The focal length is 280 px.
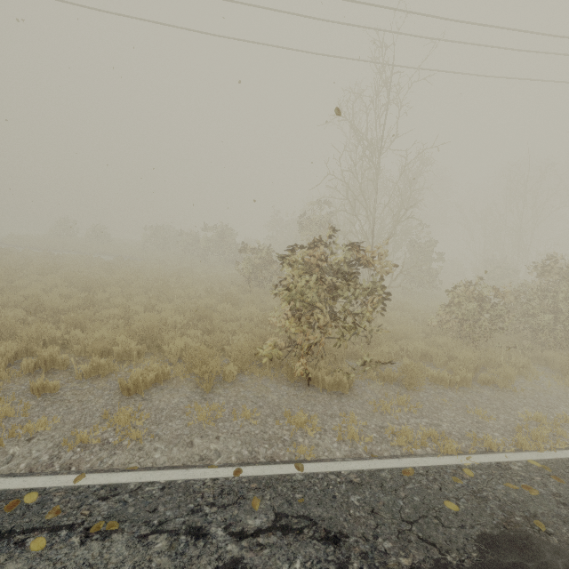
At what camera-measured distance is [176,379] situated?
5754mm

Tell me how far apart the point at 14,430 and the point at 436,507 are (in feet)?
17.9

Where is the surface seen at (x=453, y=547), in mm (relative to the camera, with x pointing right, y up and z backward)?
(1663, -2579, -2793)

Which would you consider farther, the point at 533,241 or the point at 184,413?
the point at 533,241

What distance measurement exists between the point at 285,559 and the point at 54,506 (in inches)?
92.0

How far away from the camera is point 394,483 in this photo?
3.54 m

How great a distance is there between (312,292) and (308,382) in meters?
1.79

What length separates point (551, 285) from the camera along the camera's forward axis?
35.3 ft

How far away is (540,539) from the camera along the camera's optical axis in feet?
9.72

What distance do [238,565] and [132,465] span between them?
188cm

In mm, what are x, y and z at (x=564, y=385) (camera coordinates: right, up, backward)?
(7098, -2553, -7199)

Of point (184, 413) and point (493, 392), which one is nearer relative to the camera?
point (184, 413)

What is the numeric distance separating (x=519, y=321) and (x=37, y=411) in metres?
13.5

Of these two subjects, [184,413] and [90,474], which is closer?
[90,474]

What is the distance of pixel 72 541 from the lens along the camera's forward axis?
99.3 inches

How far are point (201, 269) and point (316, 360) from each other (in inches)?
561

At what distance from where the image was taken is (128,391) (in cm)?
502

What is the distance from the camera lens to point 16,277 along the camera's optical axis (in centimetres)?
1172

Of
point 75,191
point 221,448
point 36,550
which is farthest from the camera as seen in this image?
point 75,191

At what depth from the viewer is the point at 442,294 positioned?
63.7 feet

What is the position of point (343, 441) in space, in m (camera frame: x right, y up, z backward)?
(0.92, -2.44, -4.42)

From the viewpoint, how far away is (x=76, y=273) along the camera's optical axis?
42.9 feet

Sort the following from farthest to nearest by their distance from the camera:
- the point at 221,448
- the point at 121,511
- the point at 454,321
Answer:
1. the point at 454,321
2. the point at 221,448
3. the point at 121,511
